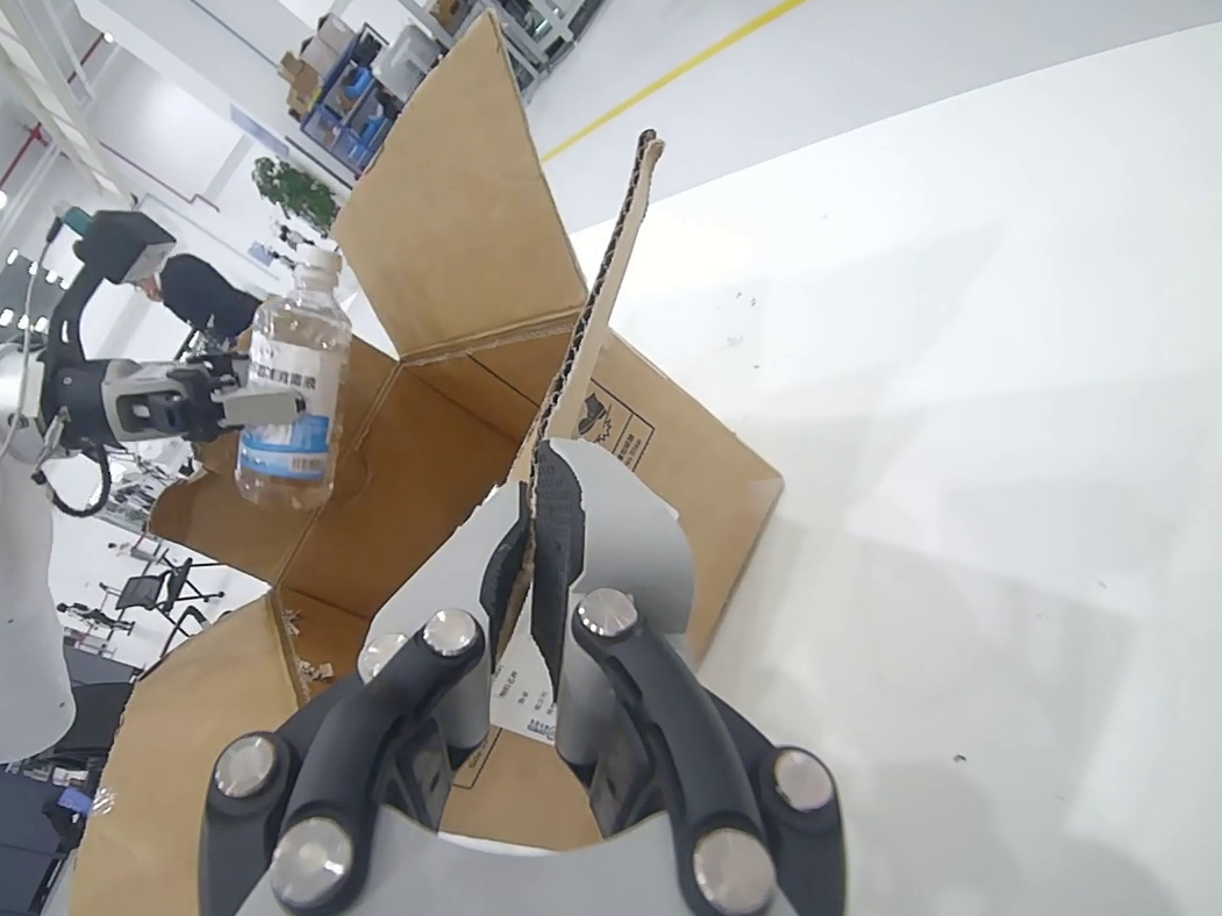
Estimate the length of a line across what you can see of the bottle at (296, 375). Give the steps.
Physical size ≈ 17.2 cm
Edges: (282, 506), (311, 246)
Apparent size = sqrt((311 - 282)^2 + (506 - 246)^2) = 262 px
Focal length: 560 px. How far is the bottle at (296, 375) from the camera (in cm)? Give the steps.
Distance = focal length * physical size / apparent size = 560 * 17.2 / 262 = 36.8 cm
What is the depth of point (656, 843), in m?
0.061
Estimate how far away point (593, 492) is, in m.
0.103
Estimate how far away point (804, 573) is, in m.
0.284
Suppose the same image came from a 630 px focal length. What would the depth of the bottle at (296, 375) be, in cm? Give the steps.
Distance = focal length * physical size / apparent size = 630 * 17.2 / 262 = 41.4 cm
